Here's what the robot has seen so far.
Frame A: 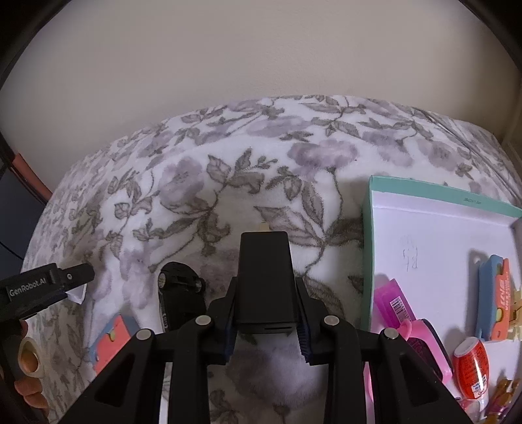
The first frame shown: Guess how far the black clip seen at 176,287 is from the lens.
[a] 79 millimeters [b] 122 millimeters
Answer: b
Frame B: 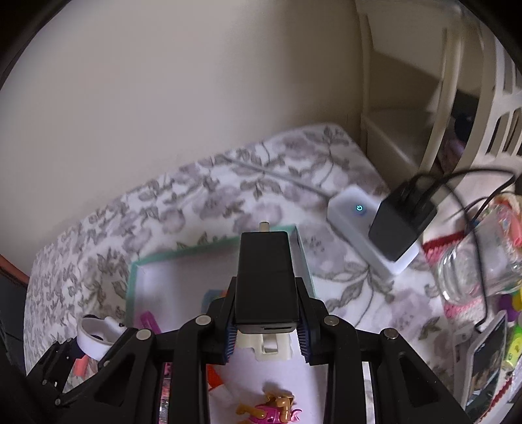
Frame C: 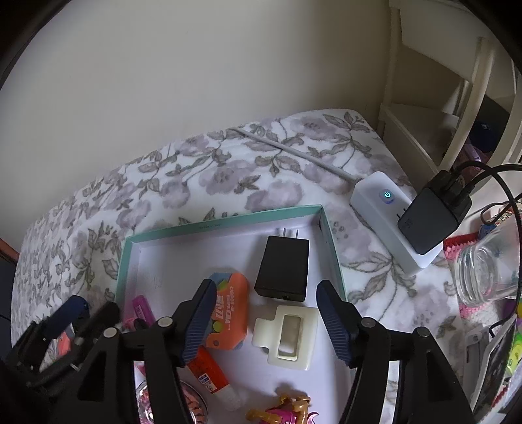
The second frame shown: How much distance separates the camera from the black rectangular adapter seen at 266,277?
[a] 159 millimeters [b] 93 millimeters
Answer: b
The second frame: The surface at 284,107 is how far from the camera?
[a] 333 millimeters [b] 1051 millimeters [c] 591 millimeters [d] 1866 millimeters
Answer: a
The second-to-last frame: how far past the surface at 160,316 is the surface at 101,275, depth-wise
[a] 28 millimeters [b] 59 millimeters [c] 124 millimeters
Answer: b
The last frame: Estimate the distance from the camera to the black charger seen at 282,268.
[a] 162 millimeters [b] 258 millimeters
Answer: a
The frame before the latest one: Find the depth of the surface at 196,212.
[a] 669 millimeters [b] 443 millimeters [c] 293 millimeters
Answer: c
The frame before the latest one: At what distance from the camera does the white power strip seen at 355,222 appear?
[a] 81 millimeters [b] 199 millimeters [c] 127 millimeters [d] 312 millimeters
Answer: b
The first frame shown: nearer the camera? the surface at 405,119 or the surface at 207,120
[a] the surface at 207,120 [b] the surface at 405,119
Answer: b
